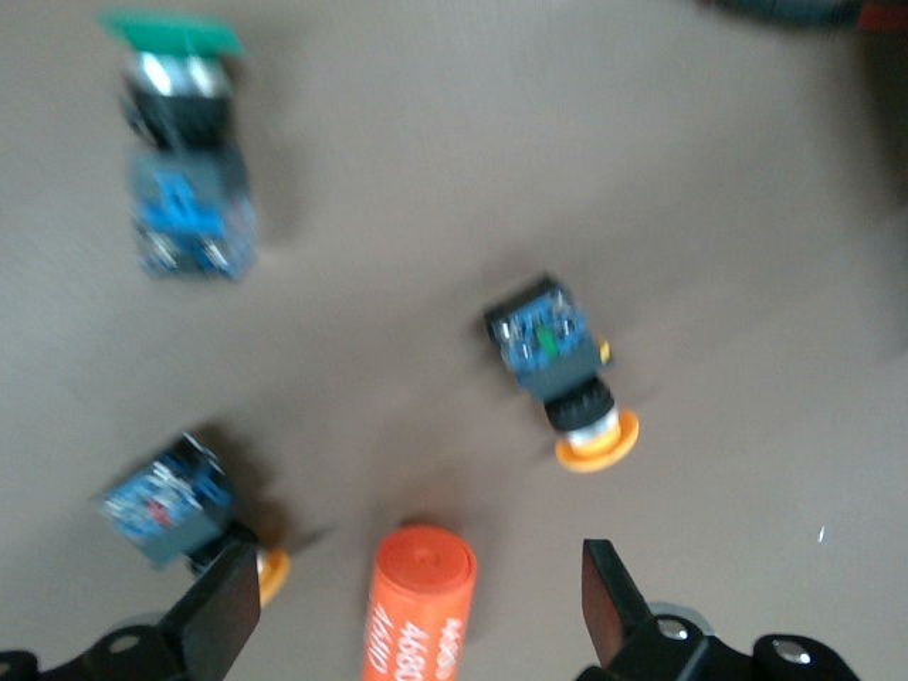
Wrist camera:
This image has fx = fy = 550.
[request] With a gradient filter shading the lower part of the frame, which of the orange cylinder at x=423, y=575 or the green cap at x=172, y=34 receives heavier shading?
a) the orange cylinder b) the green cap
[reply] a)
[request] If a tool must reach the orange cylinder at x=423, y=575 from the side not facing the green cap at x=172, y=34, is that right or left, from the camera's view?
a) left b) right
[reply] b)
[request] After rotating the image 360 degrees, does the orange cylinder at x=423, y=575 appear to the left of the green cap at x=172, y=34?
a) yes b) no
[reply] b)
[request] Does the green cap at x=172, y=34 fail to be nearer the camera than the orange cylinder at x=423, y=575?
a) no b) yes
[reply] a)
